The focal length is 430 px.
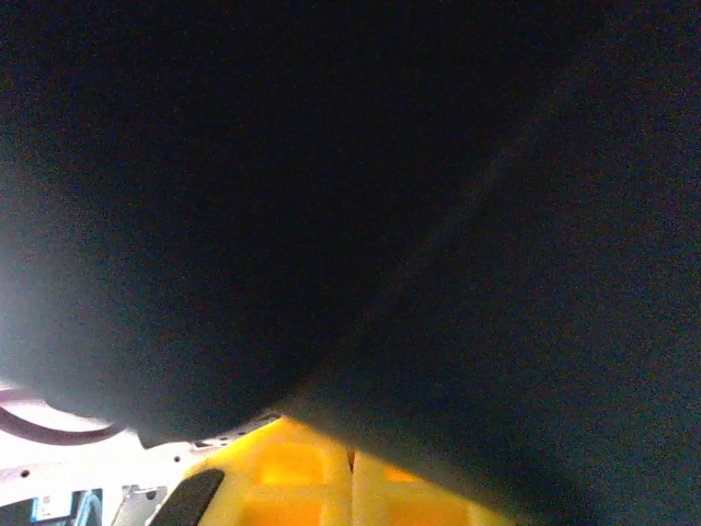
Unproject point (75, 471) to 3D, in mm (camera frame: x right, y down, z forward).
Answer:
(-207, 157, 314)

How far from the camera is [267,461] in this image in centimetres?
7.0

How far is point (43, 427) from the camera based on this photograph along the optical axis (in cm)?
26.2

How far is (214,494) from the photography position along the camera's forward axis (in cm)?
5.7

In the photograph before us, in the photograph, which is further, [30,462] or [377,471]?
[30,462]

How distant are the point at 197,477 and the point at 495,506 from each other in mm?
41

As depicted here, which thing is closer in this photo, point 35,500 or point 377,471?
point 377,471

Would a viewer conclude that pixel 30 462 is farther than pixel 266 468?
Yes

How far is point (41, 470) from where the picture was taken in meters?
0.292

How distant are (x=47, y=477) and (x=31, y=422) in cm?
6.9

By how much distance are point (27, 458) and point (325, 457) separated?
307mm

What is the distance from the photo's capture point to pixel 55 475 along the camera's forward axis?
306mm

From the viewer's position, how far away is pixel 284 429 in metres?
0.075

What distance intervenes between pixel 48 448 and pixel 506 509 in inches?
12.54

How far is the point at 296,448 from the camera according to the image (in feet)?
0.235

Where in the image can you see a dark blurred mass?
(351,197)

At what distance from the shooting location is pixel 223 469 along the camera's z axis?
0.208 ft

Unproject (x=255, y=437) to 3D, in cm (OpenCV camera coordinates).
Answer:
(-1.7, 3.0, 7.3)
